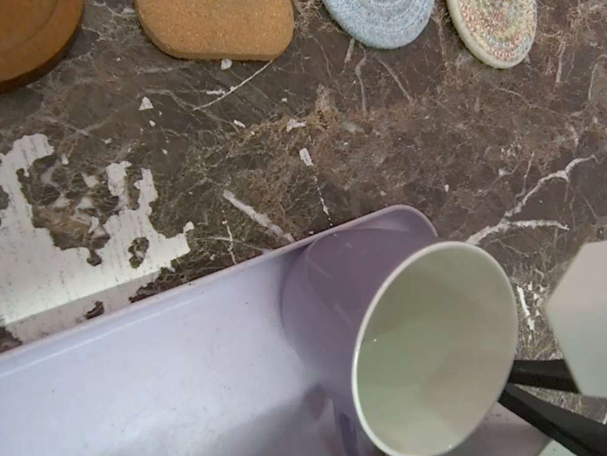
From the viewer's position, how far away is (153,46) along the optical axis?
21.7 cm

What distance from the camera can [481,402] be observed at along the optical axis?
18.8cm

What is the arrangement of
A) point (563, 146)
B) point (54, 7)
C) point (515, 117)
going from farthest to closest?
1. point (563, 146)
2. point (515, 117)
3. point (54, 7)

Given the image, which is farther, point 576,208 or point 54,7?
point 576,208

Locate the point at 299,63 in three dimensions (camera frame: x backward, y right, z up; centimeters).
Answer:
(-26.0, -0.4, 9.4)

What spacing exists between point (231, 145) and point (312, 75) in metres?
0.072

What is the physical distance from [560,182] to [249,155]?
0.307m

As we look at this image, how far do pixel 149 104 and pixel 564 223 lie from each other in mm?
368

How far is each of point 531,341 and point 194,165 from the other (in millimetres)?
307

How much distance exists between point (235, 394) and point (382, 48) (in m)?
0.229

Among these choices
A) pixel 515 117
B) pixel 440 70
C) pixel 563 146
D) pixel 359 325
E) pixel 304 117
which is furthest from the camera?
pixel 563 146

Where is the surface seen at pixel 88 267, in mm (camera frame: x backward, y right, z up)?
(-192, -103, -18)

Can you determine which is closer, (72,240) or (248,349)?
(72,240)

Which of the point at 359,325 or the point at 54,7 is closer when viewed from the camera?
the point at 359,325

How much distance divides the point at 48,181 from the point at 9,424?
10.1cm

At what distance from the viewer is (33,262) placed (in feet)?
0.594

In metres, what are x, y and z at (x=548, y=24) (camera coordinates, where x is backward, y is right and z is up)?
(-0.398, 0.225, 0.173)

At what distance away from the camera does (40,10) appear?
0.603 feet

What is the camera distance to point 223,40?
0.752 ft

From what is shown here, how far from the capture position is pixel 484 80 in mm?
346

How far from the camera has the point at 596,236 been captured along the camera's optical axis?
0.414 metres

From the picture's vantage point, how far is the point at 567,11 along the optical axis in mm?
416

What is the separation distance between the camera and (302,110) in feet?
0.847
